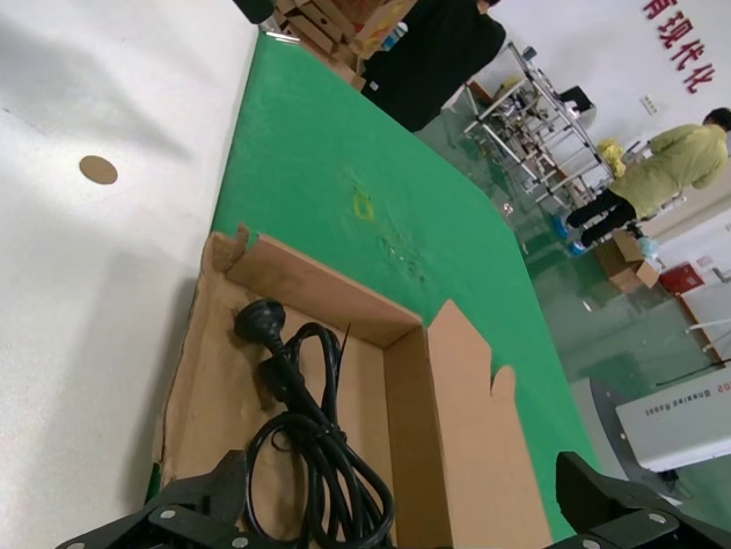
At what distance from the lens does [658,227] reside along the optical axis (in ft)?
19.220

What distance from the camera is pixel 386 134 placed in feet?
2.417

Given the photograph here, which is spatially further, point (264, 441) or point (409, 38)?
point (409, 38)

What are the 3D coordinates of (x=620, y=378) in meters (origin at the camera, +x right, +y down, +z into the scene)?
(2.002, 0.815, 3.526)

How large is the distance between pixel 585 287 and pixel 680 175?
123.9 cm

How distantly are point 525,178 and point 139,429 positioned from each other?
16.740 ft

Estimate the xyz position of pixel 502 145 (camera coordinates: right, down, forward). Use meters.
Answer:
(1.413, -1.335, 4.676)

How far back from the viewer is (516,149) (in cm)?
489.1

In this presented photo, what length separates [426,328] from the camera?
1.376 feet

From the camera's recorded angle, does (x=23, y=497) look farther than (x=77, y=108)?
No

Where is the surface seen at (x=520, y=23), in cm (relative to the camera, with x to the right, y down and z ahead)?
(155.1, -250.7, 449.5)

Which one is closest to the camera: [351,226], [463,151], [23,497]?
[23,497]

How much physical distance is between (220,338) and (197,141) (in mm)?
209

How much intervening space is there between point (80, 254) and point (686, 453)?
2.424 m

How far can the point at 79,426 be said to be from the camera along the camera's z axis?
241 millimetres

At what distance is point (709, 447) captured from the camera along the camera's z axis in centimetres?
189.4

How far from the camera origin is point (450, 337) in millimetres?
446

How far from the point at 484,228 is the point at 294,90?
0.417m

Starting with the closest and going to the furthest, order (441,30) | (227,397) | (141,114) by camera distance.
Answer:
(227,397), (141,114), (441,30)

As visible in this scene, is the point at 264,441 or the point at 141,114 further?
the point at 141,114

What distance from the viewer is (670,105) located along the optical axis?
4944 millimetres

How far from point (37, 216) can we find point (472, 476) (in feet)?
1.213

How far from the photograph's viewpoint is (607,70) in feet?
15.562
